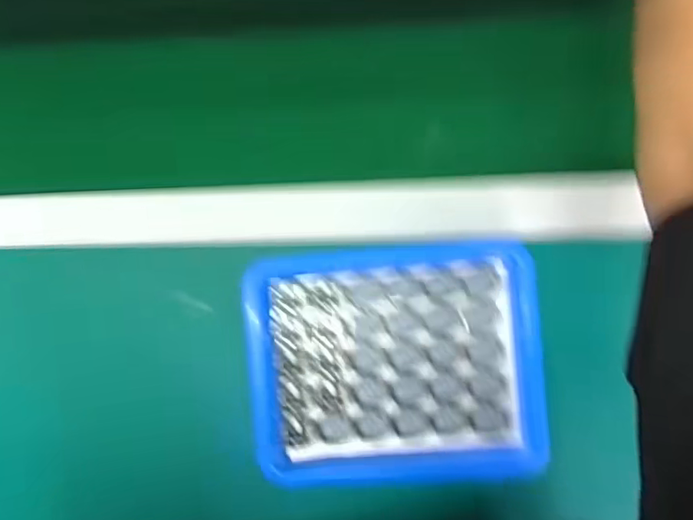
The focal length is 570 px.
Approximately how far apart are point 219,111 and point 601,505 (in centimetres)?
49.9

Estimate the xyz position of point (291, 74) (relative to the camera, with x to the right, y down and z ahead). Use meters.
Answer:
(-0.057, -0.193, 0.612)

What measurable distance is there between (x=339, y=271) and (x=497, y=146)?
0.231 metres

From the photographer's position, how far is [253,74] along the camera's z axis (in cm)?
60.8

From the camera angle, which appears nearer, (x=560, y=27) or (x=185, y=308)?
(x=560, y=27)

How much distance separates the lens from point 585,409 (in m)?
0.397

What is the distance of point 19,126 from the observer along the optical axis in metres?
0.515

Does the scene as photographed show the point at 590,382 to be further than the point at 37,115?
No

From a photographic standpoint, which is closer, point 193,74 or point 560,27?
point 560,27

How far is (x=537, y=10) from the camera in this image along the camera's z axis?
1.705 ft

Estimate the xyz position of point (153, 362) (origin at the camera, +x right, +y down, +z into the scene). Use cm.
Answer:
(-19.7, 10.5, 58.0)

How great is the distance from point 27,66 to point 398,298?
381 millimetres

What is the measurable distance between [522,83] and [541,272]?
0.214 metres

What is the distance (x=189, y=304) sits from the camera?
0.603 metres

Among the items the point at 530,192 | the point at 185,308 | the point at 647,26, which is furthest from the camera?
the point at 185,308

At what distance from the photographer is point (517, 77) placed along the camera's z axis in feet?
1.799

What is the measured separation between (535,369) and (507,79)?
28.6 cm

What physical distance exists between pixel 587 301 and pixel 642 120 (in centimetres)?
12.4

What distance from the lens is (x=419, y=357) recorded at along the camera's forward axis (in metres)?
0.441

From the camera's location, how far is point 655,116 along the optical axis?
34.7 cm

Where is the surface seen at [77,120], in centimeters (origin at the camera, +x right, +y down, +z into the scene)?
(-25.3, -13.0, 54.7)

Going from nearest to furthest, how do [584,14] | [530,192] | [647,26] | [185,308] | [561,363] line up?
1. [647,26]
2. [561,363]
3. [584,14]
4. [530,192]
5. [185,308]

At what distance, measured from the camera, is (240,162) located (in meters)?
0.627
